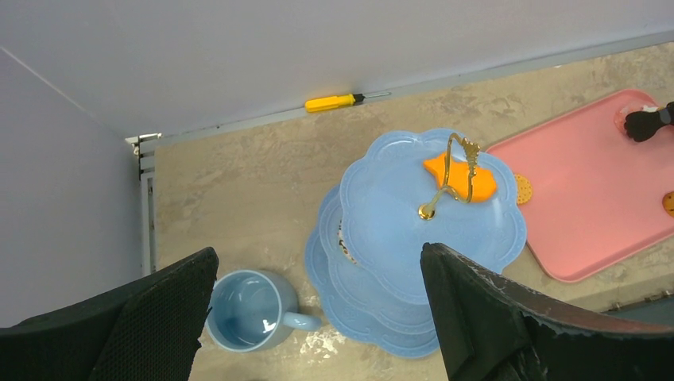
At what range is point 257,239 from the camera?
50.3cm

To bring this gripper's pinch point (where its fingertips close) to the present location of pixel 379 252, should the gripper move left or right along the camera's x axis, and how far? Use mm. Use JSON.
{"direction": "right", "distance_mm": 38}

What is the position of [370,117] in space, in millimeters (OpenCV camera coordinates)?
(47, -127, 565)

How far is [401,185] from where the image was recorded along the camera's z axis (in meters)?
0.305

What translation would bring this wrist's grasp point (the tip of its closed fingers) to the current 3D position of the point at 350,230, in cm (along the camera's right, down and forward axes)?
(1.4, 0.6, 13.7)

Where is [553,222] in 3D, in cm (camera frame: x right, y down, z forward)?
(30.6, 4.2, 48.9)

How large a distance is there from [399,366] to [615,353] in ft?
1.451

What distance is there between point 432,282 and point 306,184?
1.326 feet

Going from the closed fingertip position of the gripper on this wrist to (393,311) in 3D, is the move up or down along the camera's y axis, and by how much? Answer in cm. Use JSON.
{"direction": "down", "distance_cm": 9.4}

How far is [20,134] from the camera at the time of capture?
0.381 m

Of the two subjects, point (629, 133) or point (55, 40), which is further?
point (629, 133)

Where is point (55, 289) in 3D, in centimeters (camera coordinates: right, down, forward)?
(-32.4, 10.8, 38.1)

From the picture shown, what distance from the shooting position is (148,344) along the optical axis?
9.5cm

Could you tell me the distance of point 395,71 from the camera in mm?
559

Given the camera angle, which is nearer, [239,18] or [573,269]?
[239,18]

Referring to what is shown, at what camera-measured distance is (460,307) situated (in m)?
0.111

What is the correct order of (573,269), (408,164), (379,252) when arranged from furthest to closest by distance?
1. (573,269)
2. (408,164)
3. (379,252)

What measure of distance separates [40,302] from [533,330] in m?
0.472

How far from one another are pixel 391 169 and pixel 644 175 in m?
0.453

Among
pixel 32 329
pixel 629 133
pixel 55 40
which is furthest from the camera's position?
pixel 629 133

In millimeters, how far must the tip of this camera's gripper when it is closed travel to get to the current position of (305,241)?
357

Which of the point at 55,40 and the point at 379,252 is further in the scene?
the point at 55,40

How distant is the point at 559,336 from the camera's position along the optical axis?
0.201 ft

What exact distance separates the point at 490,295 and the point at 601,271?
1.641 ft

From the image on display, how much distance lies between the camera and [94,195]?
474 millimetres

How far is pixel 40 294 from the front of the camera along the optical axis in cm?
36.3

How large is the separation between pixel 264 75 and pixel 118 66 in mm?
187
